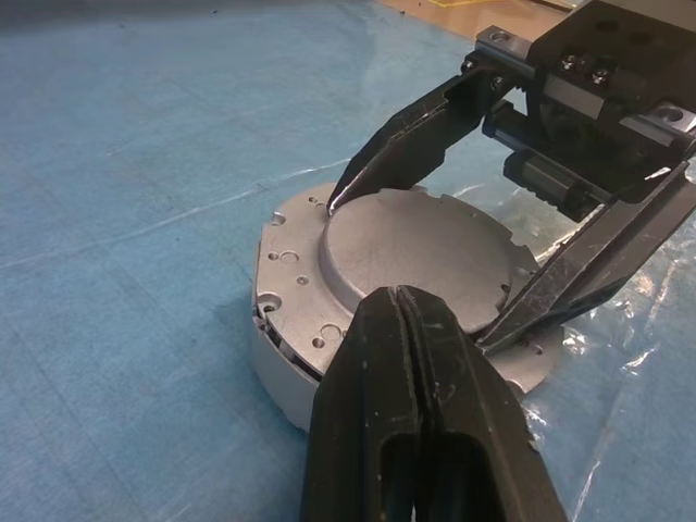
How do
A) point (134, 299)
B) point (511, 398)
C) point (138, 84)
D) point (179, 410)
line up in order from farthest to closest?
point (138, 84), point (134, 299), point (179, 410), point (511, 398)

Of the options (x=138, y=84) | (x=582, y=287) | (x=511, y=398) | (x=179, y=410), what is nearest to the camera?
(x=511, y=398)

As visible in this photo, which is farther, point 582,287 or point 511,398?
point 582,287

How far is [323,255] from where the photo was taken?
120 millimetres

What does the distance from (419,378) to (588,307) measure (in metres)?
0.07

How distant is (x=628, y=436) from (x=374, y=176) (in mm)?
122

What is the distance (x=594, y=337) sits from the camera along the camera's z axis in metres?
0.17

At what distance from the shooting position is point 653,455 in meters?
0.14

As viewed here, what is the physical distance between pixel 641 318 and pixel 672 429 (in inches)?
2.15

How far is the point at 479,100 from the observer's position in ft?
0.49

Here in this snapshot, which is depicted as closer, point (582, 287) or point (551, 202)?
point (582, 287)

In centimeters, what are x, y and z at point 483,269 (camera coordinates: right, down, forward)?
(3.8, 0.1, 12.0)

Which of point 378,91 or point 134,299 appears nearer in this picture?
point 134,299

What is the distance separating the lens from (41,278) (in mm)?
155

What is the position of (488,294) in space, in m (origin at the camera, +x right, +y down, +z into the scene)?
(0.037, 0.008, 0.113)

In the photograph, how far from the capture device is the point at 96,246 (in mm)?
170

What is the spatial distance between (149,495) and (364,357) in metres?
0.08

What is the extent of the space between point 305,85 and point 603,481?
0.30 meters

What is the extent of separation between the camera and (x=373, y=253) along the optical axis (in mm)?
119

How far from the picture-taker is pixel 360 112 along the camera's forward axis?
29.9 centimetres

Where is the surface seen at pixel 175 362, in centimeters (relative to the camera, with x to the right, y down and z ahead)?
(-5.6, 3.2, 13.8)

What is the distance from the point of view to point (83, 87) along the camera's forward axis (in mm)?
270

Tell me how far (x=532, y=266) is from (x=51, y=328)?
15.6 centimetres
